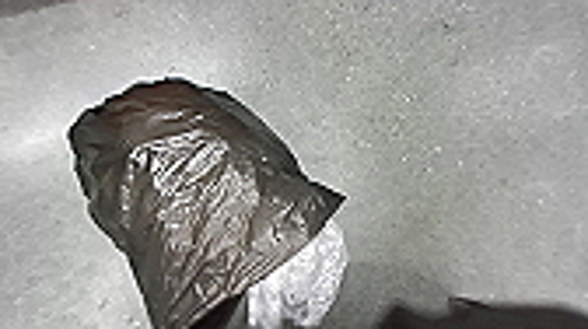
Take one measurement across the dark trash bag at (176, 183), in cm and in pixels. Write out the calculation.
Actual span ≈ 25.9 cm
Endpoints: (106, 104), (260, 276)
Span in pixels = √((260 − 106)² + (276 − 104)²) = 231 px
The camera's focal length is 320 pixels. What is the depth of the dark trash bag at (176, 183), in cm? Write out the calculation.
Depth = focal length × actual span ÷ span in pixels = 320 × 25.9 ÷ 231 = 35.9 cm
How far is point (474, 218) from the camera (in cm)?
74.2
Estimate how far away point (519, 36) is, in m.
0.828
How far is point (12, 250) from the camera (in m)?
0.478
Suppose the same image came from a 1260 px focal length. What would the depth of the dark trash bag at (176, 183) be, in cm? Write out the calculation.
Depth = focal length × actual span ÷ span in pixels = 1260 × 25.9 ÷ 231 = 141.3 cm
